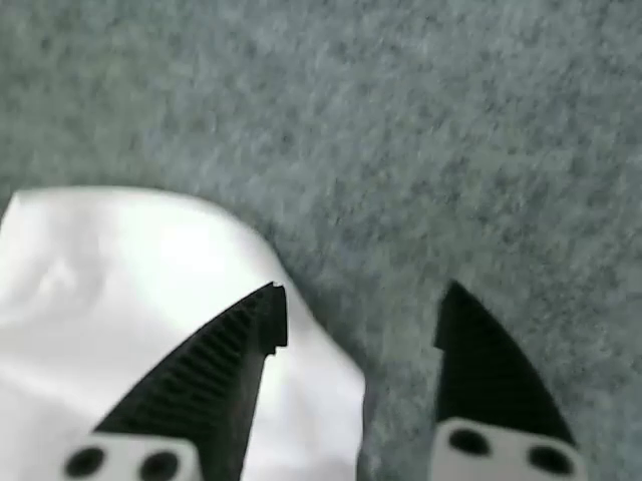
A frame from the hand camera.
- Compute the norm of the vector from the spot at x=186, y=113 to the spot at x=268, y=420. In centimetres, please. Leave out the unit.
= 10.3
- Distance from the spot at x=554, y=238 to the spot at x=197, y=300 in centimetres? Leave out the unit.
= 11.1
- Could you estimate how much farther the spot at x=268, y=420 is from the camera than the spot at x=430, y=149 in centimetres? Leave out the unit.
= 2.2
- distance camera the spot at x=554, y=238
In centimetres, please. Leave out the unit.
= 13.9
